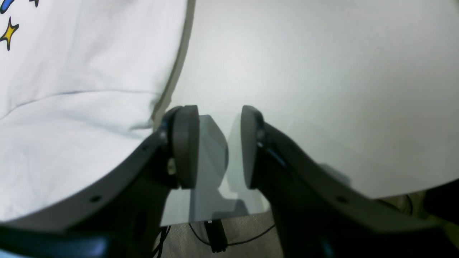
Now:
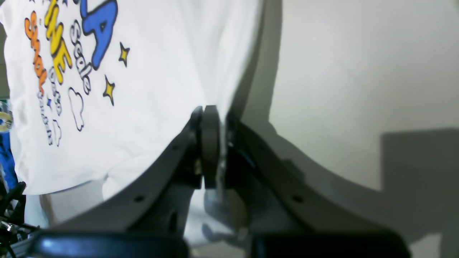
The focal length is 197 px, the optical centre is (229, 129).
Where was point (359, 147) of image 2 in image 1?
[278, 98]
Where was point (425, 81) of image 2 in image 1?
[317, 53]
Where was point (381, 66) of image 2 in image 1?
[294, 40]
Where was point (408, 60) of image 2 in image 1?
[309, 38]
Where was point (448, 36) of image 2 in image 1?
[329, 26]
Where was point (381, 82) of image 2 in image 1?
[293, 52]
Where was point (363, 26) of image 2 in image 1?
[285, 11]
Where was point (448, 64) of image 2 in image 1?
[329, 44]
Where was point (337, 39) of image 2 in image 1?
[268, 17]
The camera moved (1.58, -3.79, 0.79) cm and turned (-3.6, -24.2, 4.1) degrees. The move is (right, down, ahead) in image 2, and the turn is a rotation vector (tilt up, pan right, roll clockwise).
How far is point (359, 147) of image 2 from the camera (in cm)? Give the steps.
Same point in image 1: (278, 98)
Lens distortion: small
Corrected for the turn = (278, 98) rotated by (3.6, 24.2, -4.1) degrees = (382, 68)
Parallax in y = 68 − 147 = -79 px
Pixels from centre = 68 − 129 = -61 px
Depth = (focal length × move down − pixels from centre × move ahead) / parallax = (197 × (-3.79) − (-61) × 0.79) / (-79) = (-746.63 − (-48.19)) / (-79) = -698.44 / (-79) = 8.8 cm
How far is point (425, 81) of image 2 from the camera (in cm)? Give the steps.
Same point in image 1: (317, 53)
Lens distortion: small
Corrected for the turn = (317, 53) rotated by (3.6, 24.2, -4.1) degrees = (446, -6)
Parallax in y = -6 − 81 = -87 px
Pixels from centre = -6 − 129 = -135 px
Depth = (focal length × move down − pixels from centre × move ahead) / parallax = (197 × (-3.79) − (-135) × 0.79) / (-87) = (-746.63 − (-106.65)) / (-87) = -639.98 / (-87) = 7.4 cm
